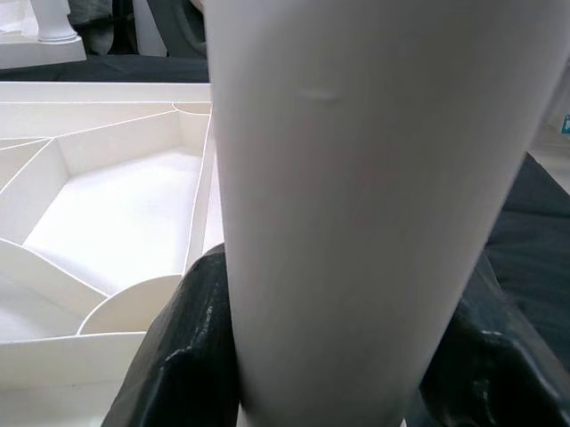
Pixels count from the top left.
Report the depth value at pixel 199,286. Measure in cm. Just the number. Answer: 6.4
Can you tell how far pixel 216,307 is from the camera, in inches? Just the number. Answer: 2.4
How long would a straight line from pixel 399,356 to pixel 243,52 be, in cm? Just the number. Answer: 5.5
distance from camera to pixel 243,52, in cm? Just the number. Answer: 5.7
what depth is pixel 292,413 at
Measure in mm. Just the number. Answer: 62
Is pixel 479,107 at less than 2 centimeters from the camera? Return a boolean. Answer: False
